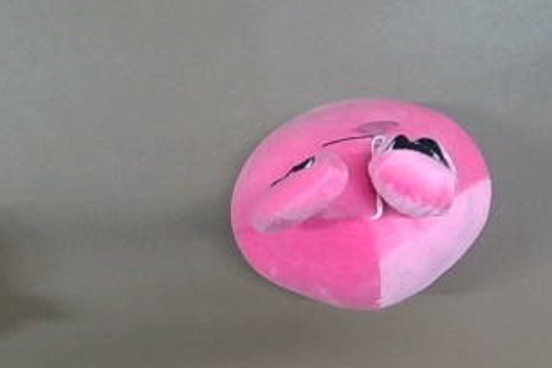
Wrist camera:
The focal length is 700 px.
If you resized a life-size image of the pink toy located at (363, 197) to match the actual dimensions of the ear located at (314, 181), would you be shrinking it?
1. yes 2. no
1
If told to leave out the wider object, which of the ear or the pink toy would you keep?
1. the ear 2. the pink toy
1
